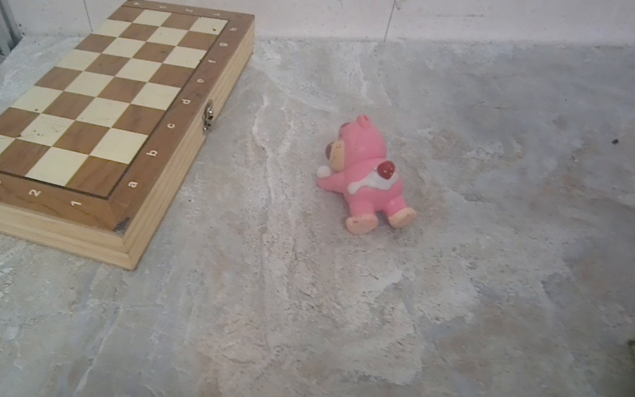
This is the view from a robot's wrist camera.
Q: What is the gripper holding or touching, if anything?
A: Nothing that can be seen
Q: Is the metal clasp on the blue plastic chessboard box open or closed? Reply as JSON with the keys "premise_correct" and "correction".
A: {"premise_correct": false, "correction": "The chessboard box is brown and cream and looks wooden, not blue plastic."}
Q: How far is the small pink toy @ column 366, row 175 from where the picture was taken? A rough figure will do.
A: 224 millimeters
Q: Find how much deeper the surface at column 507, row 108 is than the surface at column 355, row 165 in this image. A rough figure will do.
A: 110 millimeters
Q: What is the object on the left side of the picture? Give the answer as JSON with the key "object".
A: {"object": "folded chessboard box"}
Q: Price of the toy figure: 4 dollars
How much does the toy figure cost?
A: 4 dollars
